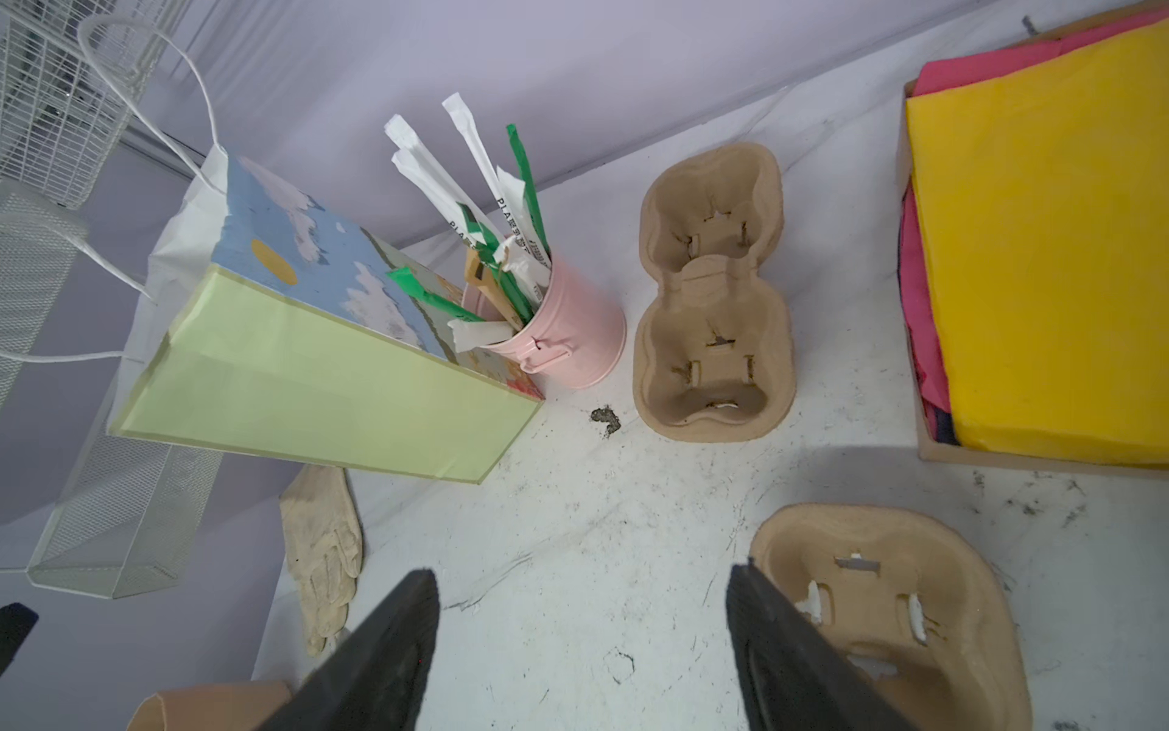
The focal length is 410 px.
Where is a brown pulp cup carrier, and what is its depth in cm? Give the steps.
Position in the image: (712, 346)
Opposite edges: (714, 150), (714, 441)
Size in pixels = 441 - 150 = 291 px
Physical size ≈ 21.1 cm
Distance = focal length × physical size / size in pixels = 410 × 21.1 / 291 = 29.7 cm
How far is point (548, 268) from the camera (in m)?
0.286
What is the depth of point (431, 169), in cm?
29.8
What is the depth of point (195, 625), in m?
0.537
